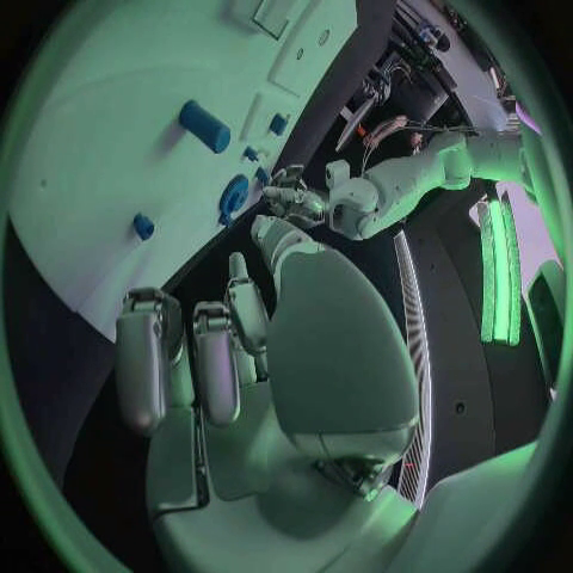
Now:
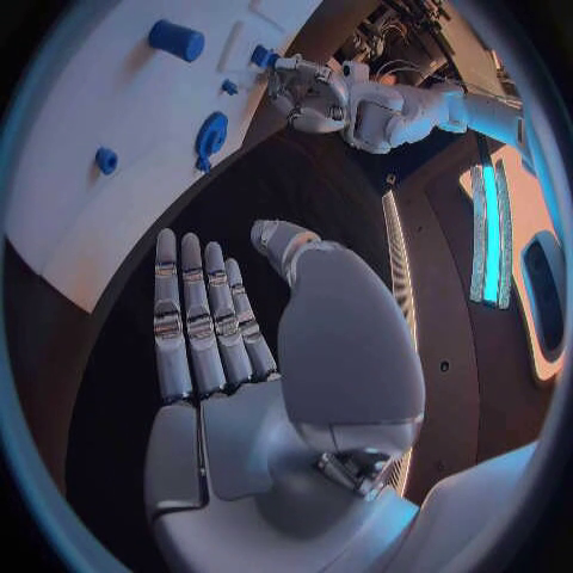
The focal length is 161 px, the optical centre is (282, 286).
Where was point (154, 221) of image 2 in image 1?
[181, 266]
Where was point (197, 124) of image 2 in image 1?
[222, 187]
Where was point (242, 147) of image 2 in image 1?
[261, 199]
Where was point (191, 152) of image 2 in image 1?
[215, 209]
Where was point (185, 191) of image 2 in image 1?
[208, 241]
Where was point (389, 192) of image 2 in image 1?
[401, 232]
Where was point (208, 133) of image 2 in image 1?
[231, 194]
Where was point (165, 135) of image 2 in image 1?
[194, 198]
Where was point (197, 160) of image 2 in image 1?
[220, 216]
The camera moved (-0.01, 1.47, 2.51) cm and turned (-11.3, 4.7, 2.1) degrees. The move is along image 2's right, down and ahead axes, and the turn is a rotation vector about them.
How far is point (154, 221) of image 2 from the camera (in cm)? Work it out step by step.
In image 1: (181, 266)
Lens distortion: too large to triangulate
Estimated depth ≈ 18.6 cm
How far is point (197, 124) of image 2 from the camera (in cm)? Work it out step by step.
In image 1: (222, 187)
Lens distortion: too large to triangulate
Estimated depth ≈ 14.8 cm
